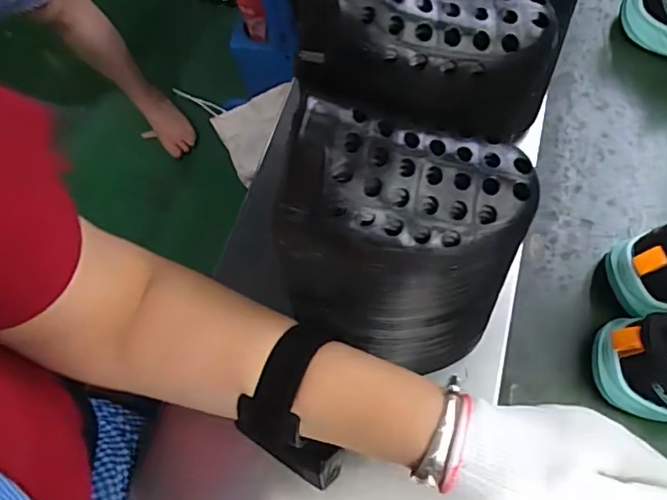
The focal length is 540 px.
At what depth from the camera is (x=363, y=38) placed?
0.799 ft

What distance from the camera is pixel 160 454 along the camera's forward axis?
0.492m

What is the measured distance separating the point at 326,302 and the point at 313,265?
0.043m

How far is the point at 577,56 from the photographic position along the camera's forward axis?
0.516 m

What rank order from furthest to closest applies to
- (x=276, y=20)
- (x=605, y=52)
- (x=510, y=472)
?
(x=276, y=20), (x=605, y=52), (x=510, y=472)

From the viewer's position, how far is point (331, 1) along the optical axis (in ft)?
0.772

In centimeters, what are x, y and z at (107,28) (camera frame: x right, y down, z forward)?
(-46.4, -46.2, 117.3)

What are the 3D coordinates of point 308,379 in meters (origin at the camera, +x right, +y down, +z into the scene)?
(-0.012, 0.066, 0.281)

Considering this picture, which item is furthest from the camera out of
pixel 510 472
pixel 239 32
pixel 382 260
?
pixel 239 32

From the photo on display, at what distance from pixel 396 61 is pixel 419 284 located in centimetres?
11.5

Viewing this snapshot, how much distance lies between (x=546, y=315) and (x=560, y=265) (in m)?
0.046

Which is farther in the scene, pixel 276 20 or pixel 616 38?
pixel 276 20

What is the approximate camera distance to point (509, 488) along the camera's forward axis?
0.234m

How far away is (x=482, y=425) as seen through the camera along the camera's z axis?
253 millimetres

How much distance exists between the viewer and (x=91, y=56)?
119.8 centimetres

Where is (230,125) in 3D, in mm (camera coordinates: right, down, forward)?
(-189, -235, 1043)

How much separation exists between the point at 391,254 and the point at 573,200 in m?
0.274

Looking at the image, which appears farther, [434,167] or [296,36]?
[296,36]

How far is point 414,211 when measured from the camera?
10.20 inches

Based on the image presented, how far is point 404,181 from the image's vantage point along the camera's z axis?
10.05 inches

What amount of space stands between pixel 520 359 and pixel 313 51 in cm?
29.6

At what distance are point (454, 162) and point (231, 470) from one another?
0.370 metres

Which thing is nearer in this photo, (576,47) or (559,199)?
(559,199)
